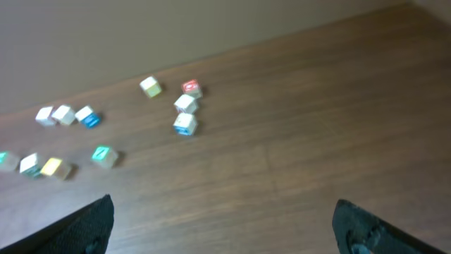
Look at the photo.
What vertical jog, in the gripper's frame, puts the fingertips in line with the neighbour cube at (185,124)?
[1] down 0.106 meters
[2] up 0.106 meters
[1]

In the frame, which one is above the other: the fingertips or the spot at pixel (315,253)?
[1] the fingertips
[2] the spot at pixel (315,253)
[1]

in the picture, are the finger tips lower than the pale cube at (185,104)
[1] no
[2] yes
[2]

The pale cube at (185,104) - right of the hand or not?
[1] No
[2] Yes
[1]

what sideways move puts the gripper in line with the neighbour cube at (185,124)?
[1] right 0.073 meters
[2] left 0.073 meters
[2]

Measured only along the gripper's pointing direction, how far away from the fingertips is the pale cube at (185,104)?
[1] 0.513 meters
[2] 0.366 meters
[2]

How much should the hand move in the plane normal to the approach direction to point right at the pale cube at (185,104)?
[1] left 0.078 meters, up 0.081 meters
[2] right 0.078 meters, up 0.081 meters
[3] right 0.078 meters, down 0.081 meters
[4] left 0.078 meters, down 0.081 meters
[4]

